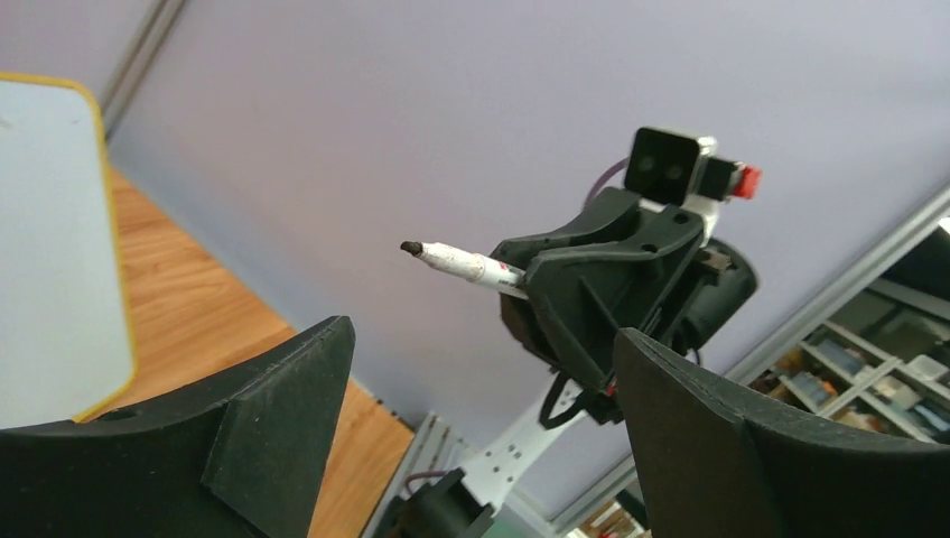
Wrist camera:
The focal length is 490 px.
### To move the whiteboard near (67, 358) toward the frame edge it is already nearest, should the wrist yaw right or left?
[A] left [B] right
[B]

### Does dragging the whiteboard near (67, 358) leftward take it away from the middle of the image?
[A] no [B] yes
[B]

